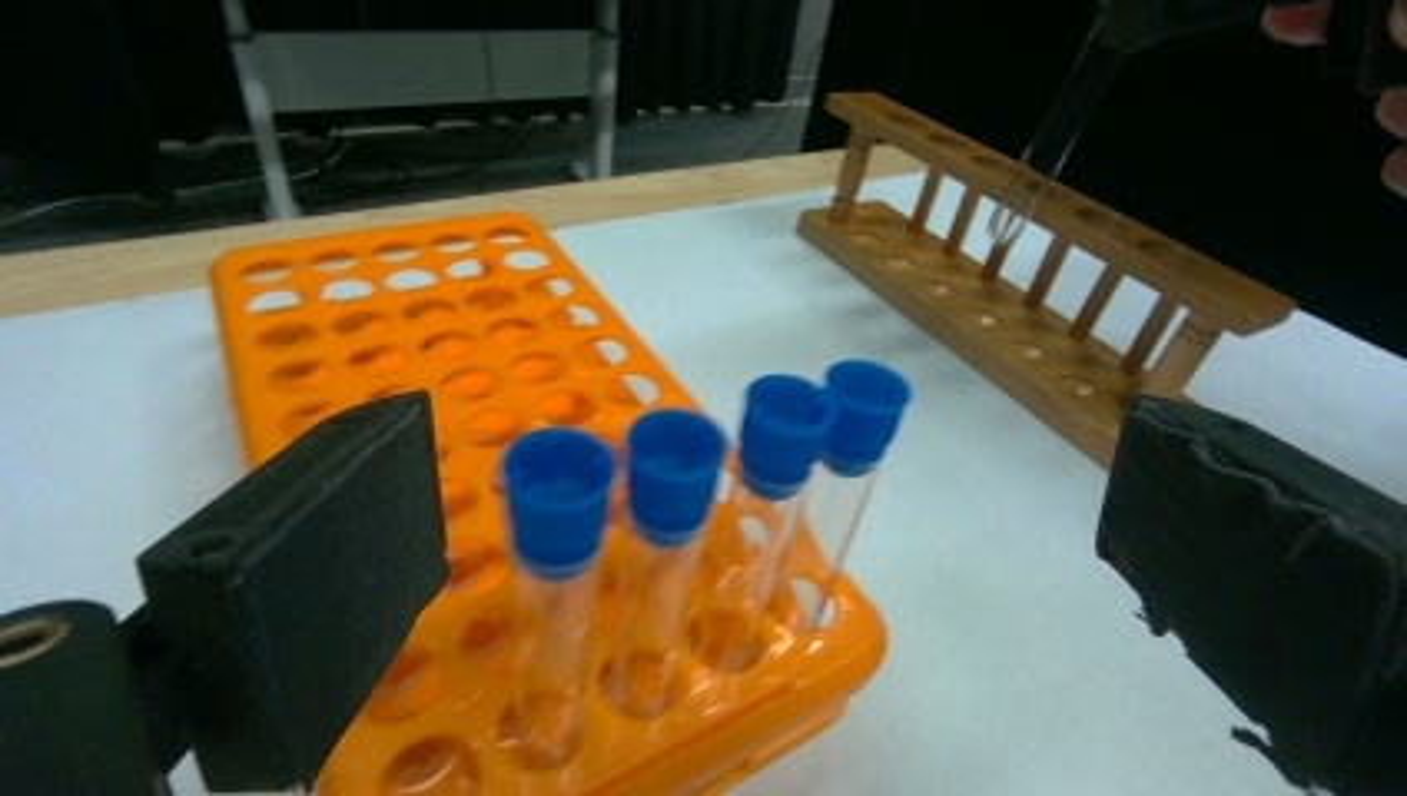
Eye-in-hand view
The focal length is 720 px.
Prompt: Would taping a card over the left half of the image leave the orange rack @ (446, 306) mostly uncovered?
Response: no

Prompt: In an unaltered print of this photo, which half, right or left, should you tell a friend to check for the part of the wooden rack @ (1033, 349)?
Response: right

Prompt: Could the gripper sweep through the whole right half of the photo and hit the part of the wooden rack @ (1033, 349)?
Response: yes

